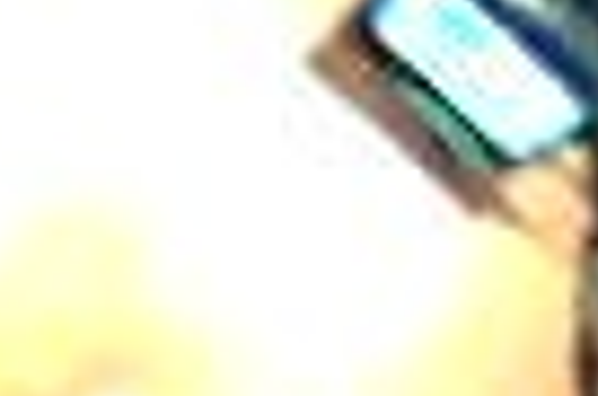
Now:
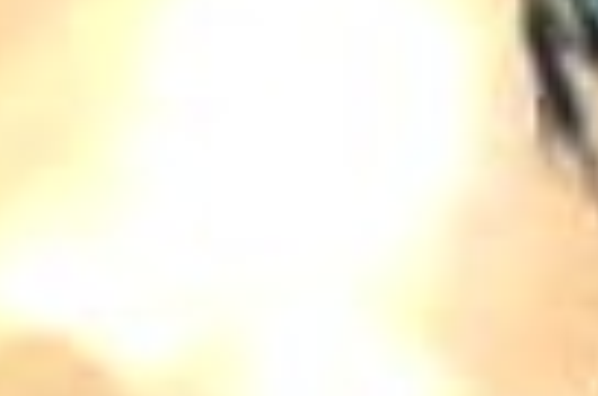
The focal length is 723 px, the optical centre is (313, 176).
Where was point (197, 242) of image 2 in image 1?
out of view
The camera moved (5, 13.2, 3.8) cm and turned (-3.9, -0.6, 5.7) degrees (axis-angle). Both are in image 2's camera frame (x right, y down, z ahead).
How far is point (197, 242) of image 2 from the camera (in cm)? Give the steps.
In image 1: out of view, so can't triangulate
Estimated depth: about 27.4 cm
